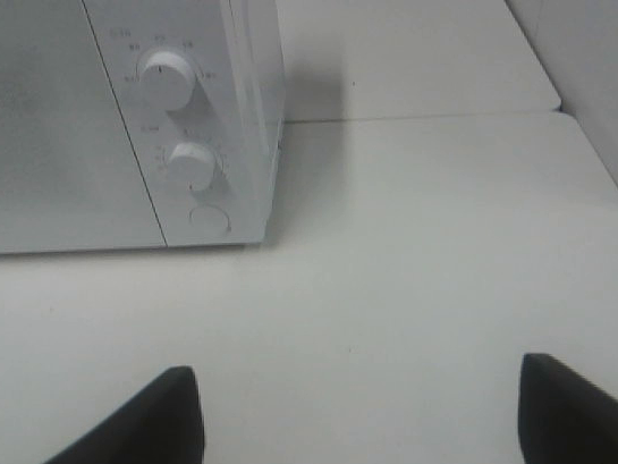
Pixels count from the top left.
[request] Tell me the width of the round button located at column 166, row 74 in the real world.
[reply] Approximately 37 mm.
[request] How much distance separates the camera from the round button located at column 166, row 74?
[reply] Approximately 398 mm.
